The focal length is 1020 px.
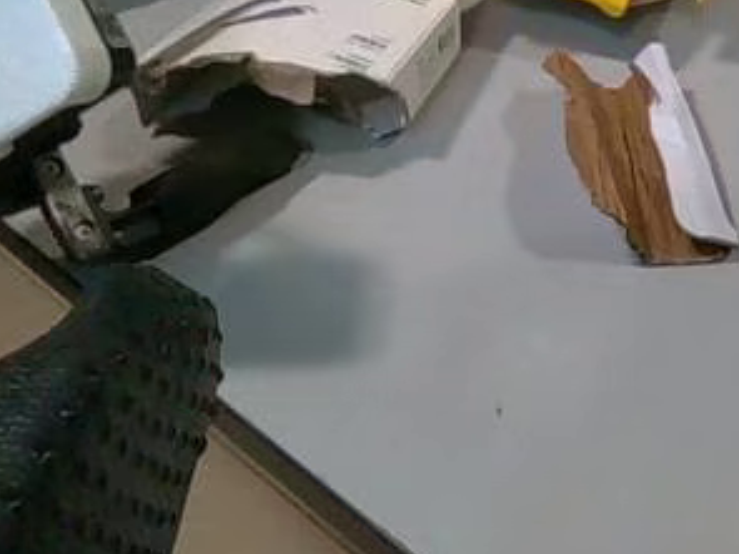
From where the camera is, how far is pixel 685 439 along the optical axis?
0.729ft

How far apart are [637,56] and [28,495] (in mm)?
288

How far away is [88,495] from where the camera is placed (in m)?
0.075

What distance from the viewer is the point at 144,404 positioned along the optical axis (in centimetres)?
8.4

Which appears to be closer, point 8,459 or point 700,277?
point 8,459

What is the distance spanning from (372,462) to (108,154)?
16.7cm

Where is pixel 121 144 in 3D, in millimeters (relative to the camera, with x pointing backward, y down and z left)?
(-353, -45, 82)

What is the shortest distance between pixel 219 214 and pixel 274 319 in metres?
0.054

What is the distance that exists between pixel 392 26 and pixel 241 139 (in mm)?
63

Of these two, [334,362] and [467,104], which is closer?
[334,362]

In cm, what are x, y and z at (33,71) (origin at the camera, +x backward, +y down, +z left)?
(-21.8, -4.3, 6.9)

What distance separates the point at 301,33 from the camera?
31.3cm

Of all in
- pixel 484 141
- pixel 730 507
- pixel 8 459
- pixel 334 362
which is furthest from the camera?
pixel 484 141

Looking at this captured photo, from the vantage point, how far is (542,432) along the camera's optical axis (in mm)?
231

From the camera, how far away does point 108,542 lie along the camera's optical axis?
0.079 m

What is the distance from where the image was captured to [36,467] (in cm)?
7.0

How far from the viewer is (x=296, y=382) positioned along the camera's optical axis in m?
0.256

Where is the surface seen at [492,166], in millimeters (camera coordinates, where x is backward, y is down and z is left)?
(-314, -34, -39)

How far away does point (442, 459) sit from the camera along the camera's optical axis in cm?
23.0

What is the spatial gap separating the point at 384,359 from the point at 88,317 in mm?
175

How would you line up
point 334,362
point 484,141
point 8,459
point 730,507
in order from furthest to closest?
point 484,141 → point 334,362 → point 730,507 → point 8,459

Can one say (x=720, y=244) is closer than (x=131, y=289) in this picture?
No
